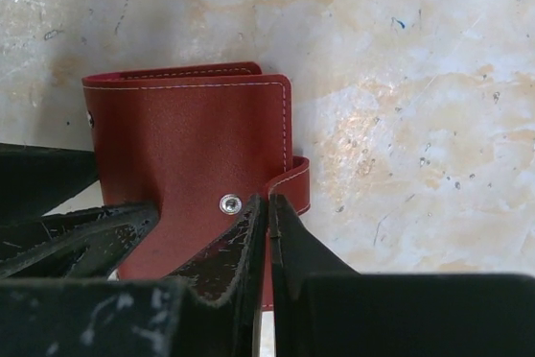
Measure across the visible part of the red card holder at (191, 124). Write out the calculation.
Real span ≈ 7.9 cm
Edge pixels: (101, 181), (291, 146)
Span in the image = √((291 - 101)² + (181 - 146)²) = 193 px
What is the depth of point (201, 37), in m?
0.17
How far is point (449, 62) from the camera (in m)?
0.17
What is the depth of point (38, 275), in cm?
10.9
